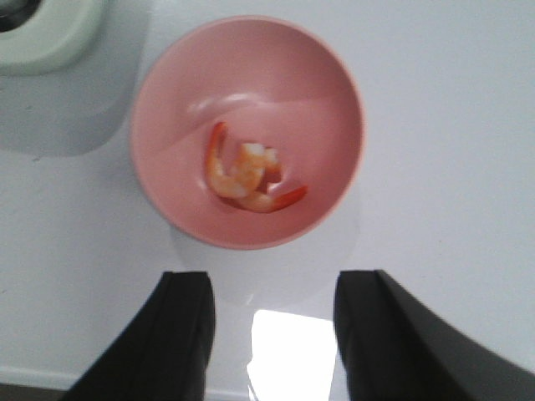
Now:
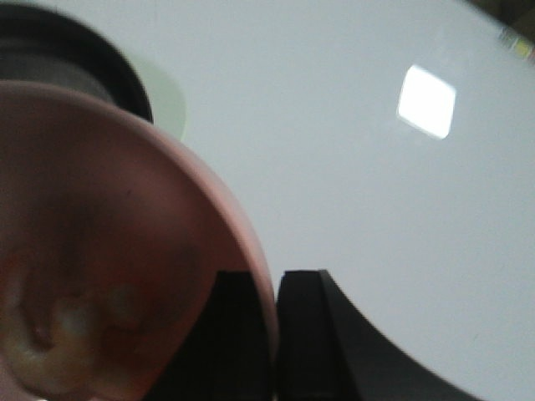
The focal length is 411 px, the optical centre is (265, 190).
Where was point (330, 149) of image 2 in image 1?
out of view
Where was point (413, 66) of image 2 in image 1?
out of view
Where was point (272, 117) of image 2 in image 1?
out of view
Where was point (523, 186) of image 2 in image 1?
out of view
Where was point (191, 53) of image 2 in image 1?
out of view
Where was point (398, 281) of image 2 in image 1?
out of view
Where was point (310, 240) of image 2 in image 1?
out of view
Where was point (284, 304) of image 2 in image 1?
on the gripper
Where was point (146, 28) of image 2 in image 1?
out of view
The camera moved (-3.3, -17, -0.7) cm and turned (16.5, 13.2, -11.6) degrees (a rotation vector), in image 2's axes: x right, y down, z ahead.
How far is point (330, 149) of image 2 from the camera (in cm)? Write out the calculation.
In image 1: out of view, so can't triangulate
Estimated depth ≈ 43.5 cm
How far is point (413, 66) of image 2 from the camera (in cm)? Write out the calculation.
In image 1: out of view, so can't triangulate
Estimated depth ≈ 51.9 cm
